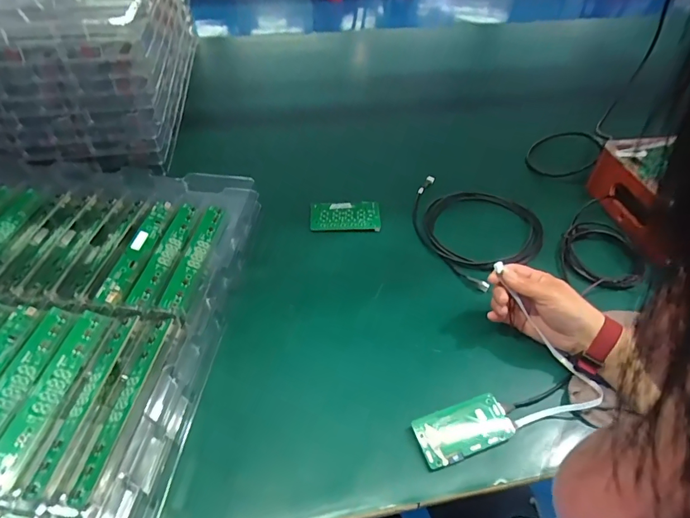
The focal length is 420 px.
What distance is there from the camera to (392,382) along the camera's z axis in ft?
1.660

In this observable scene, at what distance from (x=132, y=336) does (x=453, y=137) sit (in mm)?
927

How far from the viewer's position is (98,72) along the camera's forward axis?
0.599 meters

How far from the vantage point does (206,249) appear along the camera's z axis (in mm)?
532

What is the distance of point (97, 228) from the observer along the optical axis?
545mm

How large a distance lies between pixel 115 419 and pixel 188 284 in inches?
6.38

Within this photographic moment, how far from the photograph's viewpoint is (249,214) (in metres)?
0.607

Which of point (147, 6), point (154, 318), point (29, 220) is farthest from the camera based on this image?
point (147, 6)

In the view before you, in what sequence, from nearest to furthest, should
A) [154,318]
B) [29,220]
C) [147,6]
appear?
[154,318]
[29,220]
[147,6]

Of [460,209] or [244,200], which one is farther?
[460,209]

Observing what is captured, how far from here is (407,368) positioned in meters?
0.509

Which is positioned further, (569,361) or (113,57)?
(113,57)

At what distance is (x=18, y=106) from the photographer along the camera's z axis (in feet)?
1.991

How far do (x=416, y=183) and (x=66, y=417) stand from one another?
1.000 meters

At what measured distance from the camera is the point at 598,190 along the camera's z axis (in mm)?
694

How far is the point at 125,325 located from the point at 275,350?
6.72 inches

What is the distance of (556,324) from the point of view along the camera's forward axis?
46.8 cm

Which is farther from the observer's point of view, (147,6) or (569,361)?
(147,6)

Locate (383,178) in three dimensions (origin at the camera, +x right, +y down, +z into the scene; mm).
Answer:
(107, -224, 1177)

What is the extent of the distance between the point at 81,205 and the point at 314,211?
1.064 ft

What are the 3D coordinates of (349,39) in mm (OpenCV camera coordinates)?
(13, -615, 1180)

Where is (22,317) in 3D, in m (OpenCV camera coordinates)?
(-0.348, 0.063, 0.454)

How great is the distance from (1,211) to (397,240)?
539 millimetres
